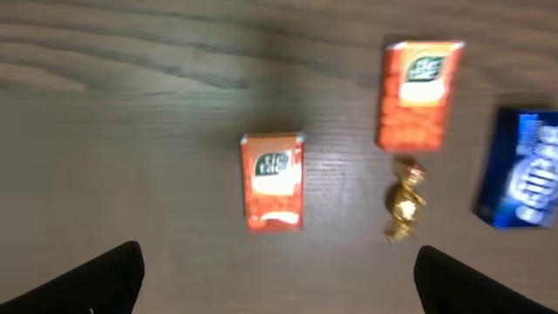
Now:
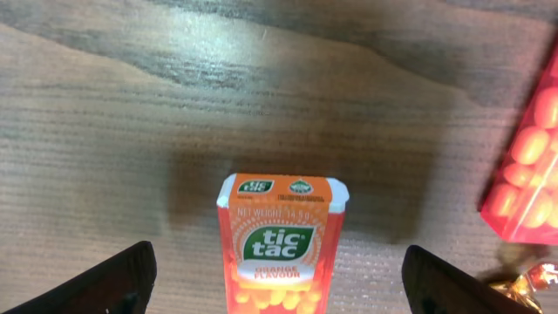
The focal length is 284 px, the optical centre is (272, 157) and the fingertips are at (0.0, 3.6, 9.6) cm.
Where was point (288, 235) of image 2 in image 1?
[277, 158]
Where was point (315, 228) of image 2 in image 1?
[290, 151]
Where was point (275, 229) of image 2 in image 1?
[270, 155]
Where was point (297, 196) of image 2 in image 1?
[280, 136]
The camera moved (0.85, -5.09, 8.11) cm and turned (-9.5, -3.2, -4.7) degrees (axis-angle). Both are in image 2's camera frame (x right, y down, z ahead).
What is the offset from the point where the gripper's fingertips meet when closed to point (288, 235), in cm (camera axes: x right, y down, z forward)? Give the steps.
In image 1: (277, 158)
Lens distortion: small
With the camera's turn undone = (277, 158) rotated by (9.5, 3.2, 4.7) degrees = (295, 112)
Disparity in y = 112 - 235 = -123 px
Pixels from centre = 112 - 157 = -45 px
Depth = (focal length * move down - pixels from centre * move ahead) / disparity = (284 * (-5.09) - (-45) * 8.11) / (-123) = (-1445.56 - (-364.95)) / (-123) = -1080.61 / (-123) = 8.8 cm
Right of the camera = (x - centre x) * depth / focal length = (288 - 272) * 8.8 / 284 = 0.5 cm
Down from the camera = (y - centre y) * depth / focal length = (235 - 157) * 8.8 / 284 = 2.4 cm
Offset = (right, down, depth) - fingertips = (0.5, 2.4, 8.8) - (0.0, 3.6, 9.6) = (0.5, -1.2, -0.8) cm
Would the fingertips close on that exact spot? maybe
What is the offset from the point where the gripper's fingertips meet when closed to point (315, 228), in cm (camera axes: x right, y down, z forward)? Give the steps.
In image 1: (290, 151)
Lens distortion: small
With the camera's turn undone = (290, 151) rotated by (9.5, 3.2, 4.7) degrees = (309, 105)
Disparity in y = 105 - 228 = -123 px
Pixels from centre = 105 - 157 = -52 px
Depth = (focal length * move down - pixels from centre * move ahead) / disparity = (284 * (-5.09) - (-52) * 8.11) / (-123) = (-1445.56 - (-421.72)) / (-123) = -1023.84 / (-123) = 8.3 cm
Right of the camera = (x - centre x) * depth / focal length = (315 - 272) * 8.3 / 284 = 1.3 cm
Down from the camera = (y - centre y) * depth / focal length = (228 - 157) * 8.3 / 284 = 2.1 cm
Offset = (right, down, depth) - fingertips = (1.3, 2.1, 8.3) - (0.0, 3.6, 9.6) = (1.3, -1.5, -1.3) cm
Would the fingertips close on that exact spot? no
